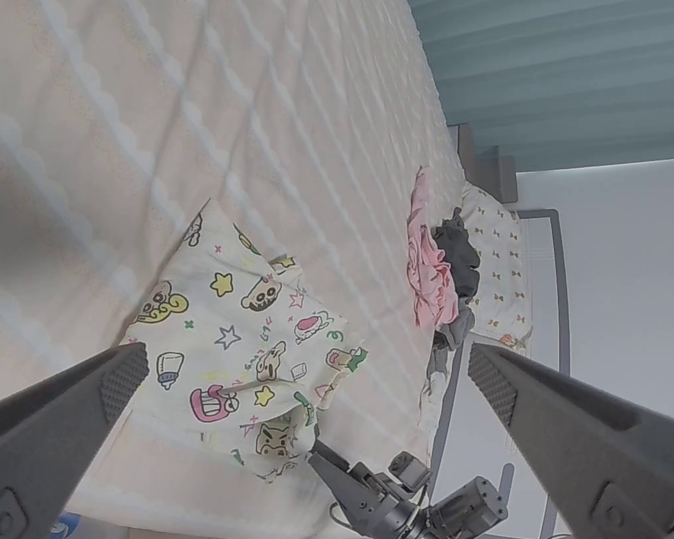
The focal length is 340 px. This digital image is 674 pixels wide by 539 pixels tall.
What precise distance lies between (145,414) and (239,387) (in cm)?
8.9

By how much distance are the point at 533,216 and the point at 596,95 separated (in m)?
0.674

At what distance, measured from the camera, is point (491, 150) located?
185.3 centimetres

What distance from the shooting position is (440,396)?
1.092 meters

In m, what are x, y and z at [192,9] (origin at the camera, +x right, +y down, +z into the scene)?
(-0.147, -0.258, 0.263)

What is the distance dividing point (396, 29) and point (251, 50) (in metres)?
0.696

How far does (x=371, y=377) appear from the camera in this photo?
68.9 cm

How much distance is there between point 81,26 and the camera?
17.7 centimetres

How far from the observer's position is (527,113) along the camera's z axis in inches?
59.21

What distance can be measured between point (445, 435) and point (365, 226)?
3.320 feet

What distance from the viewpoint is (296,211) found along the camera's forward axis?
1.470 feet

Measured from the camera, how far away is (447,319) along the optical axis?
971 millimetres

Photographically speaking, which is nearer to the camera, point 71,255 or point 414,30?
point 71,255

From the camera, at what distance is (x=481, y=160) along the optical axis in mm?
1885

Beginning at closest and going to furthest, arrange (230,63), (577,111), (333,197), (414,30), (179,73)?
1. (179,73)
2. (230,63)
3. (333,197)
4. (414,30)
5. (577,111)

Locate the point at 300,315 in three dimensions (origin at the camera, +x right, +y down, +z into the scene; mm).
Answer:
(-42, 53, 401)

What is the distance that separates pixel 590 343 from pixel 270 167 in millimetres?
1436

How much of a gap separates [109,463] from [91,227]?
0.199m

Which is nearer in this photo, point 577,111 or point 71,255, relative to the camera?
point 71,255

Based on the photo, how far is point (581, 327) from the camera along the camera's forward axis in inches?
50.16

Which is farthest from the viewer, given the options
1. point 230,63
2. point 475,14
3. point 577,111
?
point 577,111

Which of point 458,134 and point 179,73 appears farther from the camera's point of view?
point 458,134

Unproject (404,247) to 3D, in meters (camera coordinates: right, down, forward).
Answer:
(0.167, -0.051, 0.848)
